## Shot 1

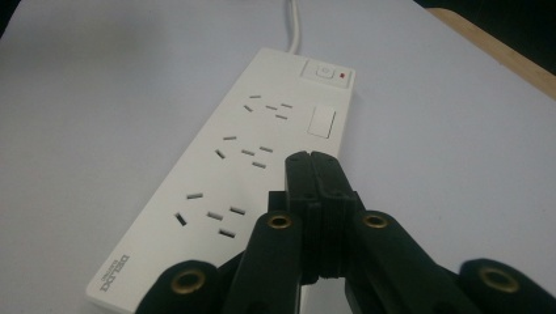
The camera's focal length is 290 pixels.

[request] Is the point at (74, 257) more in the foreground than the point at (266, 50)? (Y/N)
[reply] Y
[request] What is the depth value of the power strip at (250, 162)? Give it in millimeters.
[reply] 164
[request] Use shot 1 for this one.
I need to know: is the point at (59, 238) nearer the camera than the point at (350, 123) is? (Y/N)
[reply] Y
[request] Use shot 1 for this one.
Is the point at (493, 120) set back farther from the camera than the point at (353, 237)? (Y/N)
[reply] Y
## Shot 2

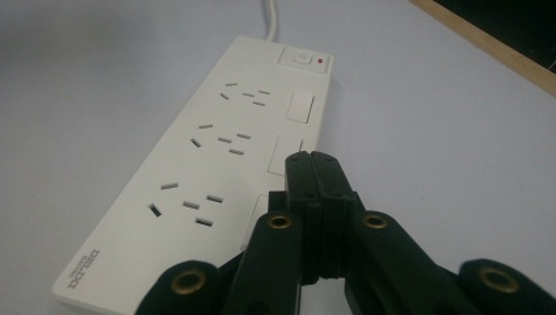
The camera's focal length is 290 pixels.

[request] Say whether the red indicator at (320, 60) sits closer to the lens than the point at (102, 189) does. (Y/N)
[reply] N
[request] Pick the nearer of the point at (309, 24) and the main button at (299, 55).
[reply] main button at (299, 55)
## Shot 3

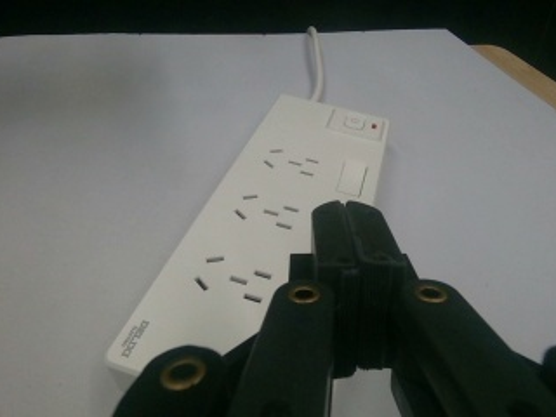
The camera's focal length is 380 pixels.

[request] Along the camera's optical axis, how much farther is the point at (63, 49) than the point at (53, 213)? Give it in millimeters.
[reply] 139
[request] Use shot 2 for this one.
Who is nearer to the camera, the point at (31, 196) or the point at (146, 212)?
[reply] point at (146, 212)
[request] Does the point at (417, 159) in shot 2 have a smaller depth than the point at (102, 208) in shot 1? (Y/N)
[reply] N
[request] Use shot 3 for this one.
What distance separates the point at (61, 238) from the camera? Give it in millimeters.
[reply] 211
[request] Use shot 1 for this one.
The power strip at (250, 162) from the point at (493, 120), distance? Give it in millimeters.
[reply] 233
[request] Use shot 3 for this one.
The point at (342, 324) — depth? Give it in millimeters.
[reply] 78
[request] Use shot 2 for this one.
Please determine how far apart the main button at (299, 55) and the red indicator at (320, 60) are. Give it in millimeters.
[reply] 17
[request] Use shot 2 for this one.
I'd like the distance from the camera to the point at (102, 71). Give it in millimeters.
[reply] 233
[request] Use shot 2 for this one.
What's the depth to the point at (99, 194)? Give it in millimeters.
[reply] 160
